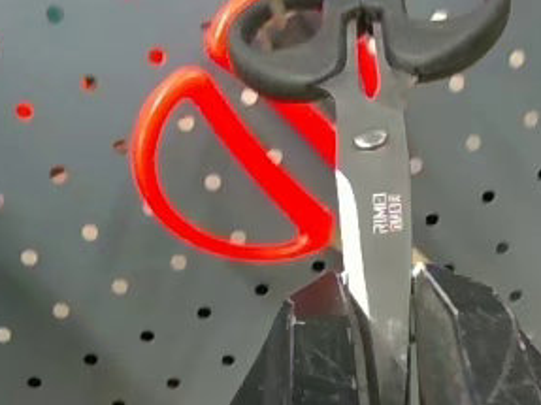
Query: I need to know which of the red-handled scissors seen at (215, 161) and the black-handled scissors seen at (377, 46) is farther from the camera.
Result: The red-handled scissors sits farther back.
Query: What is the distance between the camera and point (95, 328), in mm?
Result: It's about 293mm away.
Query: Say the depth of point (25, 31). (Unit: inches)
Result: About 10.0in from the camera.
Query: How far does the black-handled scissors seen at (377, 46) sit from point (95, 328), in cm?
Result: Straight line: 19.1cm.
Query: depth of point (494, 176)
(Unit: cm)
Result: Point (494, 176) sits about 29.1cm away.
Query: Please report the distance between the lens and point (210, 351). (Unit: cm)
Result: The depth is 30.2cm.
